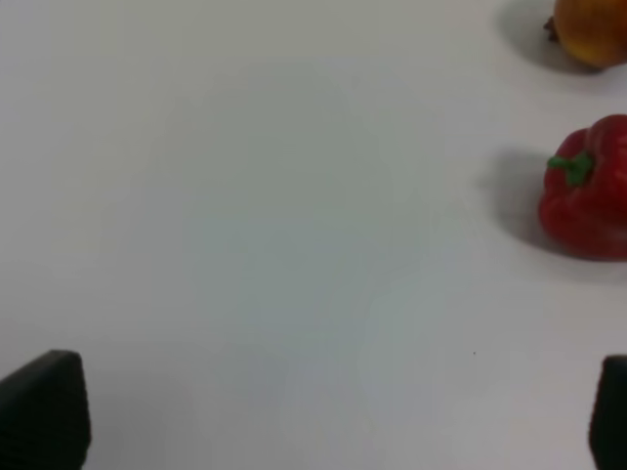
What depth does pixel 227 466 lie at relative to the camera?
0.291 meters

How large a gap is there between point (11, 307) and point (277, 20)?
0.823 feet

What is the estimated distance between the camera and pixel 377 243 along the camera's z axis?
352 millimetres

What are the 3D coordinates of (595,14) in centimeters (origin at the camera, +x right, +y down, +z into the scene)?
(16.5, -12.9, 36.6)

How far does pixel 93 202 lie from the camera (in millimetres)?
355

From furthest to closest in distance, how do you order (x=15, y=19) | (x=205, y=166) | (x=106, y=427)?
(x=15, y=19) → (x=205, y=166) → (x=106, y=427)

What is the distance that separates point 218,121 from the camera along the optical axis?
0.387m

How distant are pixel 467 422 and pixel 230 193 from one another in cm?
18.0

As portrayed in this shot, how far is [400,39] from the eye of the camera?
0.430 metres

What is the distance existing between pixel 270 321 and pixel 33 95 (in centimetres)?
20.9

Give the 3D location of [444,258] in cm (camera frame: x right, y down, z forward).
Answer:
(7.4, 1.3, 35.0)

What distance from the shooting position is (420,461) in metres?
0.296

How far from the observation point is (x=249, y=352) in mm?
318

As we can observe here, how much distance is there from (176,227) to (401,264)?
128 mm

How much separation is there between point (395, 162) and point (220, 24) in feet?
0.518

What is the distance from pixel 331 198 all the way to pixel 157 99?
0.420ft

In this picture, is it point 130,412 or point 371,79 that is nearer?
point 130,412

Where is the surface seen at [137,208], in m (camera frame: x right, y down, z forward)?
(-0.100, -0.015, 0.355)

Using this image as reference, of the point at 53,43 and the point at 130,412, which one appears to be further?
the point at 53,43

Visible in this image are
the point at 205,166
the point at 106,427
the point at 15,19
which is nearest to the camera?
the point at 106,427

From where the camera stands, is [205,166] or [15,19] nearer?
[205,166]

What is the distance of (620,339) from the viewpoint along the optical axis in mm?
334

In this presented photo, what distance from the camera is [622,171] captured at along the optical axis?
292mm
